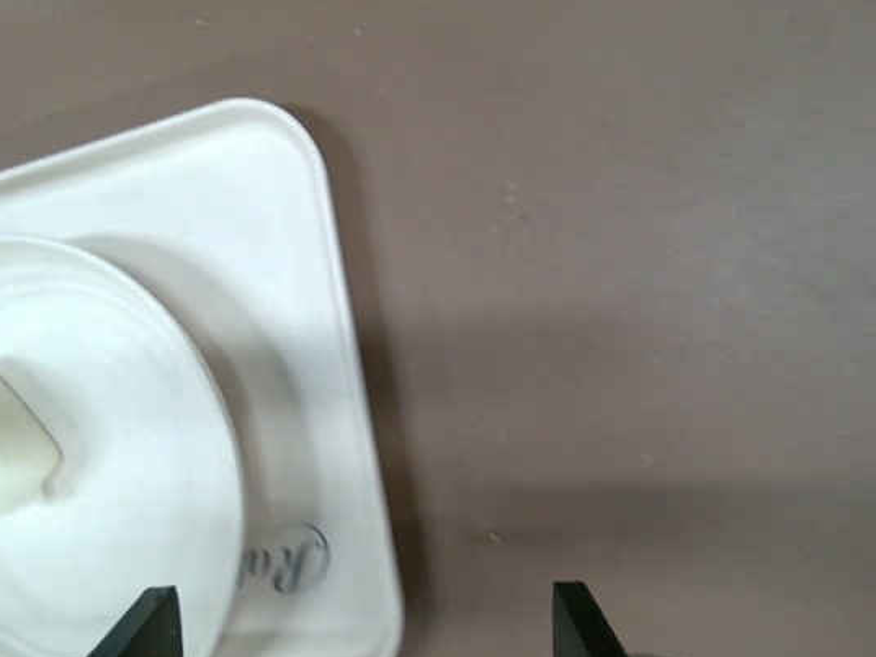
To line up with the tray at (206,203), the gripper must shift left.
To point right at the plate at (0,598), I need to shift 0.175 m to the left and 0.061 m down.
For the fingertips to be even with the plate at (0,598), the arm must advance 0.118 m.
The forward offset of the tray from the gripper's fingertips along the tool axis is 0.090 m.
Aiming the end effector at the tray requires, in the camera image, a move up.
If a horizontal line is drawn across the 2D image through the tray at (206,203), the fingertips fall below it.
